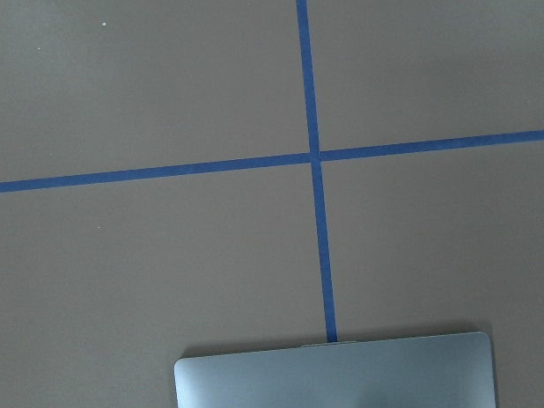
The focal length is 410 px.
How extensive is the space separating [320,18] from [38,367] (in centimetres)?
45.0

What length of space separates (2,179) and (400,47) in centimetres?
41.9

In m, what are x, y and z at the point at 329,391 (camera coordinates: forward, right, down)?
(0.394, 0.056, 0.181)

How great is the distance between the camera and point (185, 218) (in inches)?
16.05

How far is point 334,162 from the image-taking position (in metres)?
0.400

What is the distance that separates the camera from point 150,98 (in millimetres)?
407

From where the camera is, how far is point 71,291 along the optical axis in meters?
0.414

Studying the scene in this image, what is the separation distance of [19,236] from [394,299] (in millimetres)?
381

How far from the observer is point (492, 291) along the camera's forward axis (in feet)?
1.297

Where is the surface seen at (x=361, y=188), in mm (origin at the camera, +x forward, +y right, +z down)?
(399, 87, -15)

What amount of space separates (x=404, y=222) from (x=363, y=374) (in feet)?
0.499

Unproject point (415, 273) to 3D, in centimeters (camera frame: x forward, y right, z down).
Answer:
(39.8, 14.1, 6.8)

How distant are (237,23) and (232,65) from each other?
1.62 inches

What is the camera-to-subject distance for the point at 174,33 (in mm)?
404

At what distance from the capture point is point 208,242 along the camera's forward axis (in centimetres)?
40.7

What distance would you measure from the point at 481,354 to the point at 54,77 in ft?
1.636

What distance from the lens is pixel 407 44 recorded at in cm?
39.4

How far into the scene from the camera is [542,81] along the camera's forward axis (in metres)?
0.389

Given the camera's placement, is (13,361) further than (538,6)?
Yes
